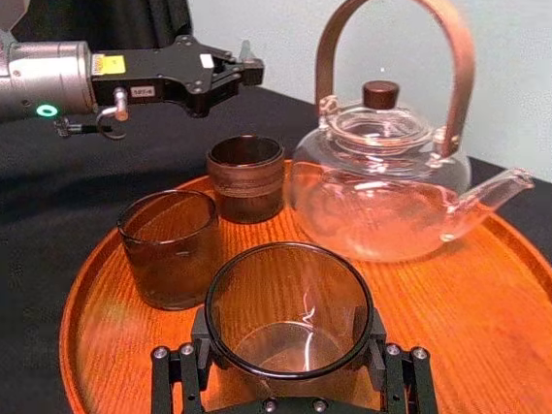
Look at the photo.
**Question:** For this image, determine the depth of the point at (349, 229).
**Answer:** 28.2 centimeters.

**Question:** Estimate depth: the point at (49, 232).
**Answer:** About 36.1 centimeters from the camera.

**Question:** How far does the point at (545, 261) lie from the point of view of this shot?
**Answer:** Somewhere near 26.5 centimeters.

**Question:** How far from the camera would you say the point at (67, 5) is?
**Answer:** Estimated at 83.4 centimeters.

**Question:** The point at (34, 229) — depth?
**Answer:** The depth is 36.7 centimeters.

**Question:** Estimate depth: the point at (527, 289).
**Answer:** Close to 26.4 centimeters.

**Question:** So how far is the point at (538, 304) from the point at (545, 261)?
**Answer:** Best guess: 3.4 centimeters.

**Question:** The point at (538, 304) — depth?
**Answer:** Roughly 25.1 centimeters from the viewpoint.

